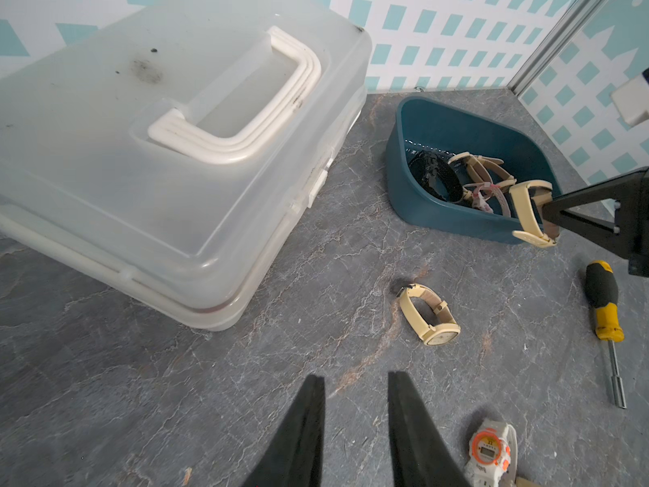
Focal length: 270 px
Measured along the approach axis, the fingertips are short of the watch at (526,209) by 20.3 cm.
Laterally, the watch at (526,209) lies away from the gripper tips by 18.2 cm right.
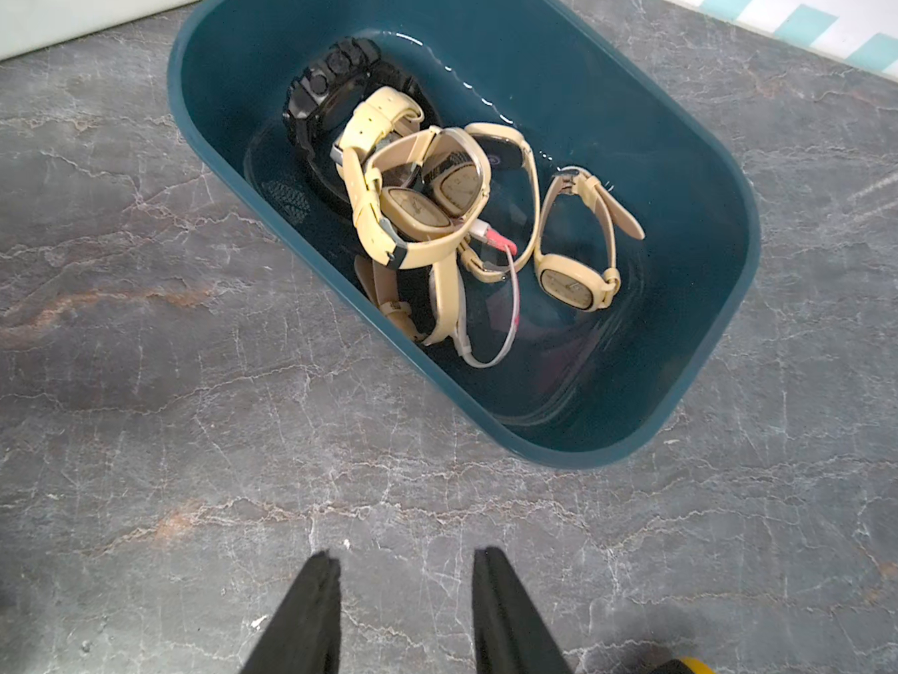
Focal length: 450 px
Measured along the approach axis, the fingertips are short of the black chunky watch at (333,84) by 16.7 cm.
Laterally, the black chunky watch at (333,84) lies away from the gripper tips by 3.4 cm left.
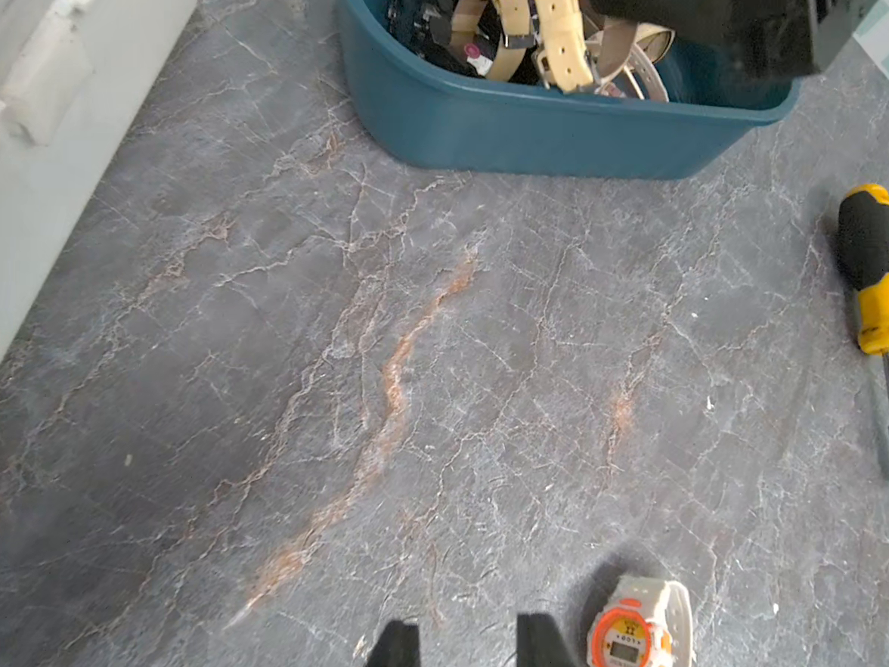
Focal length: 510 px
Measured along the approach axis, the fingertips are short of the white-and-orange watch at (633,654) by 6.1 cm.
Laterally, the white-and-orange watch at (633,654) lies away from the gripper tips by 6.4 cm right.
